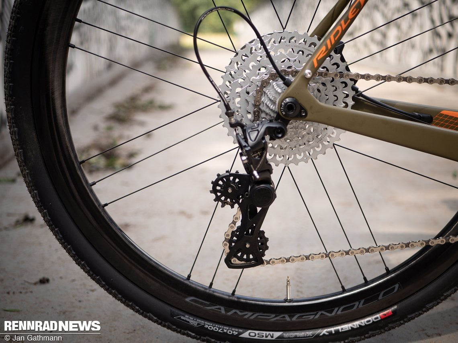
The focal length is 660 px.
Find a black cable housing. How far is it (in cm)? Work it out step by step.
Position in the image: (258, 37)
Endpoints: (208, 9), (286, 85)
Size in the image = √((286 - 208)² + (85 - 9)²) = 109 px
Physical size ≈ 12.9 cm
Depth = focal length × physical size / size in the image = 660 × 12.9 / 109 = 78.1 cm
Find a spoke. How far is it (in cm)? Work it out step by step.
Position in the image: (144, 44)
Endpoints: (76, 19), (225, 71)
Size in the image = √((225 - 76)² + (71 - 19)²) = 158 px
Physical size ≈ 19.0 cm
Depth = focal length × physical size / size in the image = 660 × 19.0 / 158 = 79.4 cm
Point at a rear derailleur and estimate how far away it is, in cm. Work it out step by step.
Position in the image: (250, 191)
Endpoints: (242, 266), (257, 122)
Size in the image = √((257 - 242)² + (266 - 122)²) = 145 px
Physical size ≈ 17.4 cm
Depth = focal length × physical size / size in the image = 660 × 17.4 / 145 = 79.2 cm
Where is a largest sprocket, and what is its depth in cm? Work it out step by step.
Position in the image: (287, 60)
Endpoints: (246, 44), (327, 148)
Size in the image = √((327 - 246)² + (148 - 44)²) = 132 px
Physical size ≈ 16.5 cm
Depth = focal length × physical size / size in the image = 660 × 16.5 / 132 = 82.5 cm
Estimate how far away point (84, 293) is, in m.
1.045
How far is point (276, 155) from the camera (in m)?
0.850
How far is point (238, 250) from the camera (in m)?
0.816
